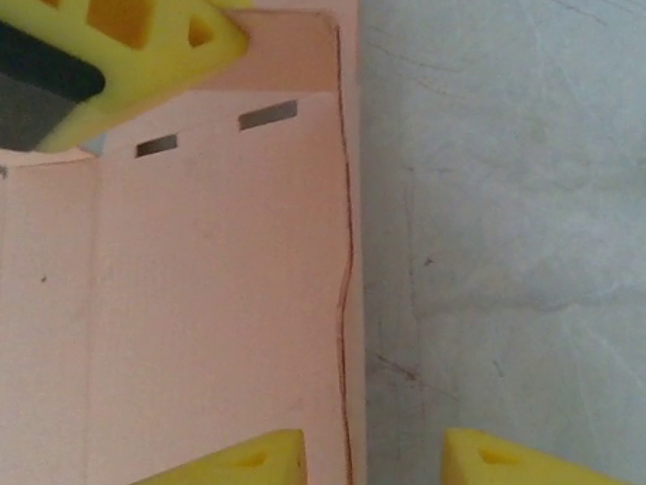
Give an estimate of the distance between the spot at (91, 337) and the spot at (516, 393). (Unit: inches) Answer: About 5.1 inches, straight-line.
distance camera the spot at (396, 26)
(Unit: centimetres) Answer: It's about 16.5 centimetres away.
